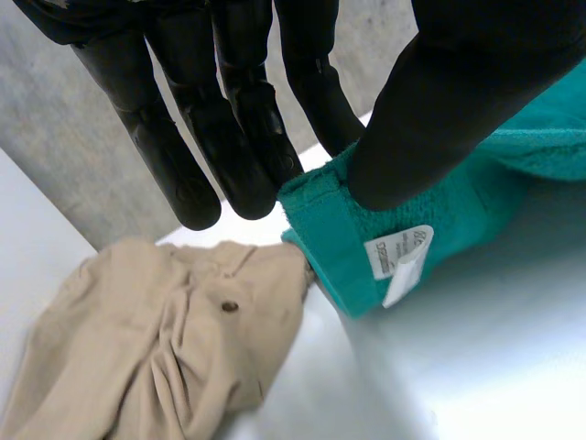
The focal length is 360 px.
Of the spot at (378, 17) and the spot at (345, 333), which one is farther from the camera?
the spot at (378, 17)
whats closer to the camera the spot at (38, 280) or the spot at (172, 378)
the spot at (172, 378)
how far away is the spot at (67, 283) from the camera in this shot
47.1 cm
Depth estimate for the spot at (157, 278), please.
42.2 cm
